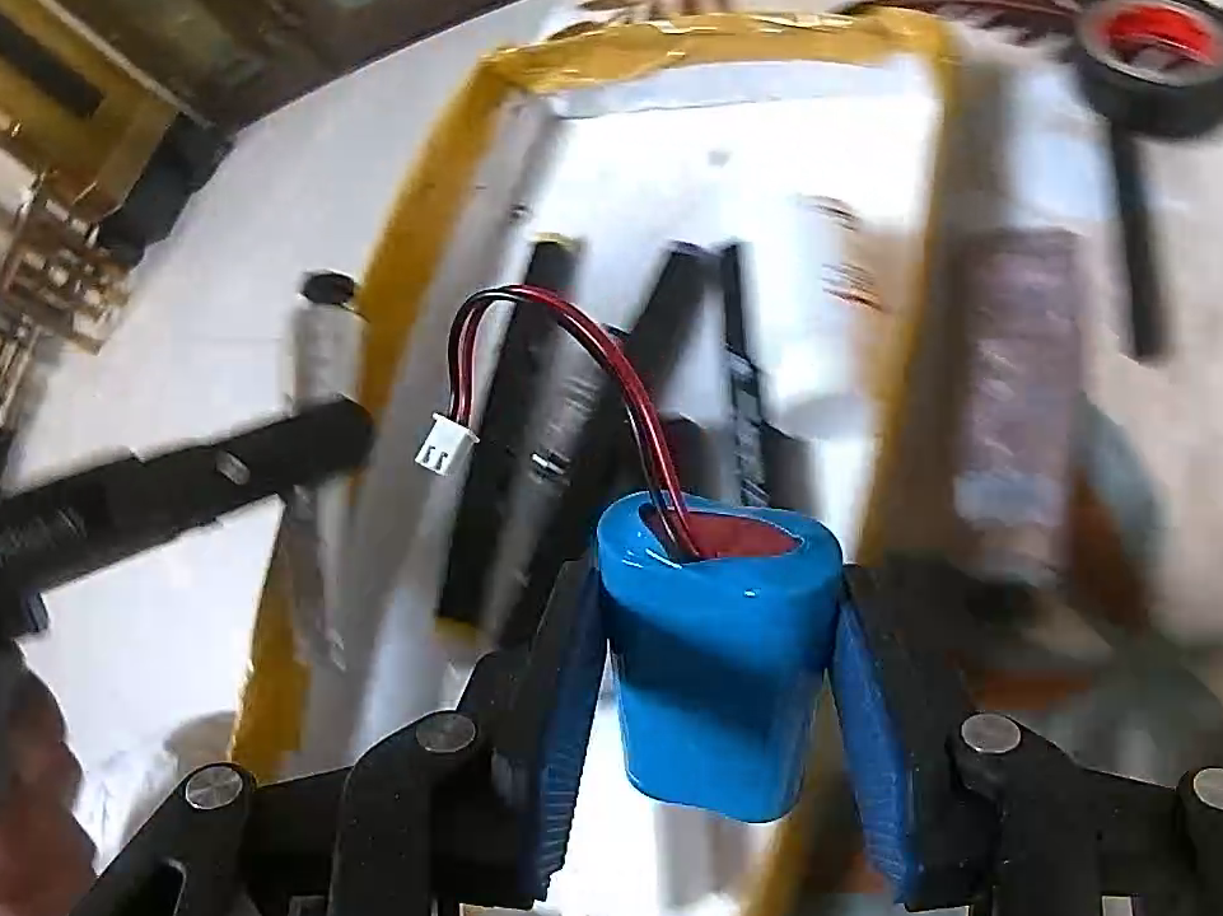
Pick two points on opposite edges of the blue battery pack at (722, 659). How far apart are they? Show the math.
Real span ≈ 3.2 cm
Opposite edges: (609, 642), (823, 675)
Span in pixels = sqrt((823 - 609)^2 + (675 - 642)^2) = 217 px
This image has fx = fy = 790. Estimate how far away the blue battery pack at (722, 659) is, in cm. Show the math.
Distance = focal length * real span / span in pixels = 790 * 3.2 / 217 = 11.6 cm
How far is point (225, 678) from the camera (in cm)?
104.0
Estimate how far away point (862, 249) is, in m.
0.202
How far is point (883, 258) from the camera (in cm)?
22.8
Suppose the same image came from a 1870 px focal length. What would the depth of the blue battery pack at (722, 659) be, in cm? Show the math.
Distance = focal length * real span / span in pixels = 1870 * 3.2 / 217 = 27.6 cm
